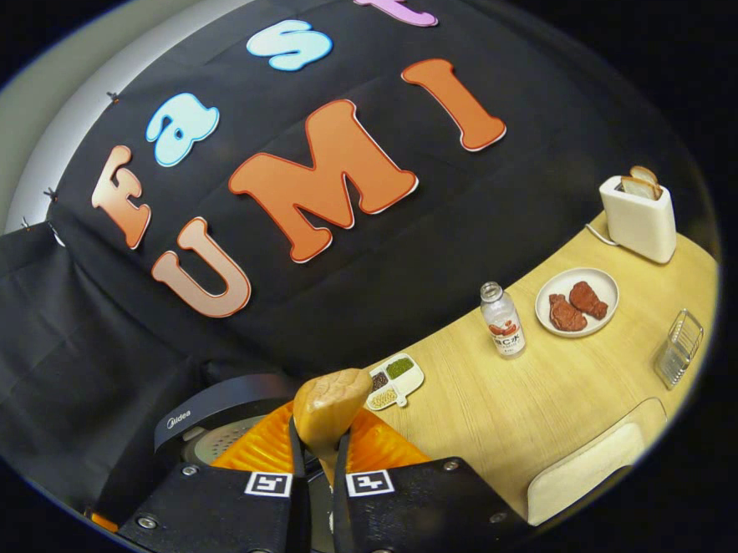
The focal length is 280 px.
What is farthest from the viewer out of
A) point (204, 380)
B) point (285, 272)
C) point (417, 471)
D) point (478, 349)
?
point (204, 380)

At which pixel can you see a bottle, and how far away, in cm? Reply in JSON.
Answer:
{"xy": [502, 319], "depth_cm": 44.4}

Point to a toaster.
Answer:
(639, 212)

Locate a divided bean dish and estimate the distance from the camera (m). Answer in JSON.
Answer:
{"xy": [395, 381], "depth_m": 0.623}

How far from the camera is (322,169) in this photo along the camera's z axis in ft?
1.828

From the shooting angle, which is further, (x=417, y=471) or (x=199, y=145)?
(x=199, y=145)

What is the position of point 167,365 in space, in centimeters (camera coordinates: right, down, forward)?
(-75.9, 39.9, 76.0)

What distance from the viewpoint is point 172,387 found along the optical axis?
0.713 meters

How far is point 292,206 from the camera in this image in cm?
59.4

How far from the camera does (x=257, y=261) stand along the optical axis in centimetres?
66.4

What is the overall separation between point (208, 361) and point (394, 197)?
0.970m

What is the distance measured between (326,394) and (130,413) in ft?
3.000

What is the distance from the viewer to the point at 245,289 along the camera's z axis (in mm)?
717

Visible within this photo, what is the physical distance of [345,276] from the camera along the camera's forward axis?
68.3 cm

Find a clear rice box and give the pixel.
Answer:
(593, 471)

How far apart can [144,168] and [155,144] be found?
0.094 m

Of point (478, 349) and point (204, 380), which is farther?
point (204, 380)

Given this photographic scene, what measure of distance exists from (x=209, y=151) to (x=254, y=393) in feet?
2.142

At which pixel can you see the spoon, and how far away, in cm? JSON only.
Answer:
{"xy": [330, 402], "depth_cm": 9.5}

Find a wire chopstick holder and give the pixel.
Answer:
[679,348]

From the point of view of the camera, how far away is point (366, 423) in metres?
0.108

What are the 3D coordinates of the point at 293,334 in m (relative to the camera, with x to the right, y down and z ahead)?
(-0.227, 0.204, 0.779)

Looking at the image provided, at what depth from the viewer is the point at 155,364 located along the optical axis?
70.8cm
